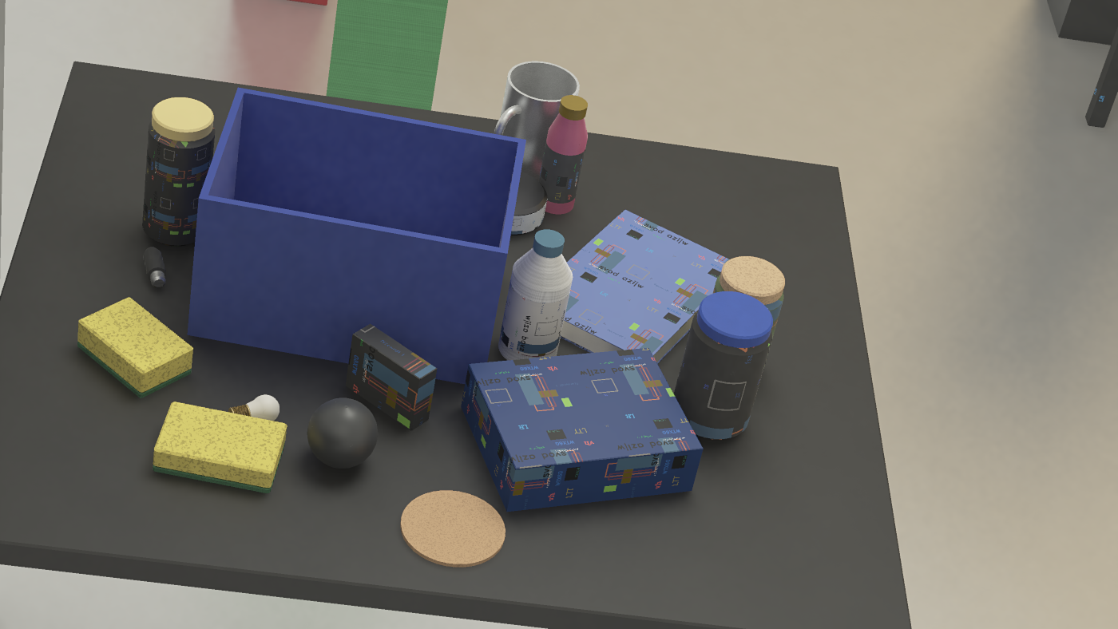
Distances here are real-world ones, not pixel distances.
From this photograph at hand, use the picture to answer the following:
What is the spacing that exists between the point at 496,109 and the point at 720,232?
1.806 metres

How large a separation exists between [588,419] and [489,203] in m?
0.311

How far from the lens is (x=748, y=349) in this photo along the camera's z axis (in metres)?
2.263

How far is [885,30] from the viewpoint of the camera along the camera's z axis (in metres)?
4.847

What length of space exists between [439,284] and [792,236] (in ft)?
1.752

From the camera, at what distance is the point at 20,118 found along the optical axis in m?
4.105

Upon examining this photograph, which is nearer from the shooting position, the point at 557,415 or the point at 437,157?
the point at 557,415

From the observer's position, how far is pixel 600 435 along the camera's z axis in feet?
7.295

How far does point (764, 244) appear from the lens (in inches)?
102.89

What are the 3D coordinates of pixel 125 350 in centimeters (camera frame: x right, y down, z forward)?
(-41.8, 3.4, 224.3)

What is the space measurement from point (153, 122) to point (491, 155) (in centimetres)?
34.5

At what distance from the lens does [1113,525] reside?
3724 millimetres

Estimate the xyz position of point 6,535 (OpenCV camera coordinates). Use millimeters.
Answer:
(-492, 197, 2073)

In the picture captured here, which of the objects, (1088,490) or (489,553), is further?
(1088,490)

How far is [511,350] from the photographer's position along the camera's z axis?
2370 mm

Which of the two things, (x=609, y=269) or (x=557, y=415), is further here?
(x=609, y=269)

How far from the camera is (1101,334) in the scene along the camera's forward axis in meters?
4.126

